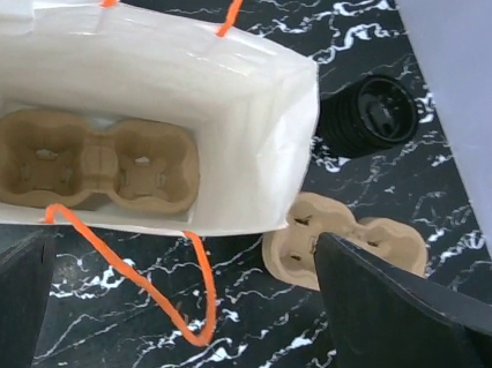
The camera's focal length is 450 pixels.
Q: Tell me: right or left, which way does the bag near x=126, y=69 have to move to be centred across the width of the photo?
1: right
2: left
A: 1: right
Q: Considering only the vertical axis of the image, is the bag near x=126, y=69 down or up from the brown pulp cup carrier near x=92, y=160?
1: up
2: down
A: 1: up
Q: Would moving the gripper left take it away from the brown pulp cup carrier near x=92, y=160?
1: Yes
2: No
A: 2: No
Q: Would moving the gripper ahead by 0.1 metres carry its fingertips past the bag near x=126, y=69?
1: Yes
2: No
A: 2: No
